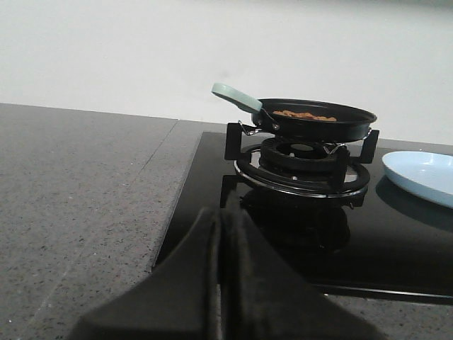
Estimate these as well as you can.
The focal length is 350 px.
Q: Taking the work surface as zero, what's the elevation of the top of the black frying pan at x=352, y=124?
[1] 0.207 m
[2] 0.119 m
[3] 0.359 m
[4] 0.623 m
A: [2]
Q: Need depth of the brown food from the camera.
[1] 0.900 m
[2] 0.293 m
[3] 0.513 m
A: [3]
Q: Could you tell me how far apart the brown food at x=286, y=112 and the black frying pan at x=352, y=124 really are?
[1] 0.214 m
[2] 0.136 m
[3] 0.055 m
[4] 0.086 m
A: [2]
